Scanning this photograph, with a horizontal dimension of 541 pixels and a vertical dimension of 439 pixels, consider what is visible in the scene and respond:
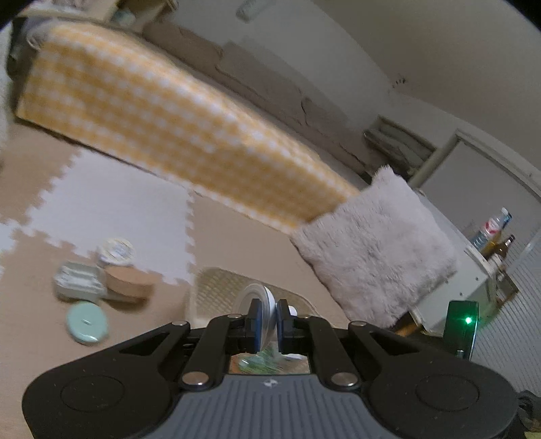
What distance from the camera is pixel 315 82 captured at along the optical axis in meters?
1.76

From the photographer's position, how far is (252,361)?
1.008 ft

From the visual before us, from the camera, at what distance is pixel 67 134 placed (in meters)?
0.38

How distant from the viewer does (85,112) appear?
36.7 cm

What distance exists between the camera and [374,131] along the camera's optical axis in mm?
2037

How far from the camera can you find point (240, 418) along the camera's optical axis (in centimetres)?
4.7

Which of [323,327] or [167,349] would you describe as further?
[323,327]

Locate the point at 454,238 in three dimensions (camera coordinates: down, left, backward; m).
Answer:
(-0.022, -0.545, -0.595)

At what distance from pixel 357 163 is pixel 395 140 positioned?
0.41 meters

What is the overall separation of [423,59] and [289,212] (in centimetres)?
157.3

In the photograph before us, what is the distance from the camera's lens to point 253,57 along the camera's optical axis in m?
1.50

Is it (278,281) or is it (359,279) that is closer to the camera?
(278,281)

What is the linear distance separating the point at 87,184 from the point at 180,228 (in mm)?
203

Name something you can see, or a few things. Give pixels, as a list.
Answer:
- thin white disc [264,306]

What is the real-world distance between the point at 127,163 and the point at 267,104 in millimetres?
1254

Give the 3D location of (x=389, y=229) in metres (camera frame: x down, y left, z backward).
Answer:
(-0.041, -0.302, -0.585)

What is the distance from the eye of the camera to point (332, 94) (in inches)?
73.18

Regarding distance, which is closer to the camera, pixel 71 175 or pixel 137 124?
pixel 71 175
